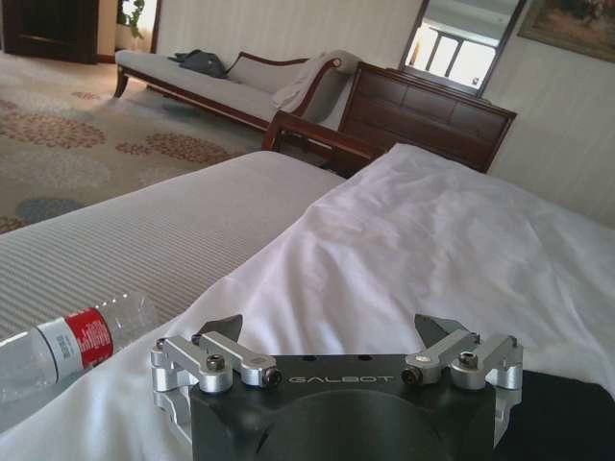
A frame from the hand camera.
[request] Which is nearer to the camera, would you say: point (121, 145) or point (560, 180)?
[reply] Point (121, 145)
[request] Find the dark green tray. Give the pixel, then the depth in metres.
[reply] Can't see any dark green tray
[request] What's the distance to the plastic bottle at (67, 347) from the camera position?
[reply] 0.38 meters
